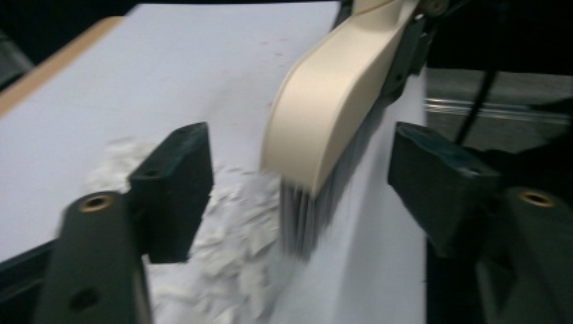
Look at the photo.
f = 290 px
Operator: Which one is farther, camera-wise: the point at (10, 230) or the point at (206, 272)? Format: JSON
Robot: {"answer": "point at (10, 230)"}
Operator: Let me know the depth of the point at (429, 277). Answer in m. Format: JSON
Robot: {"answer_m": 0.19}
Operator: Find the depth of the point at (516, 201). Answer in m. Format: JSON
Robot: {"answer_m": 0.07}
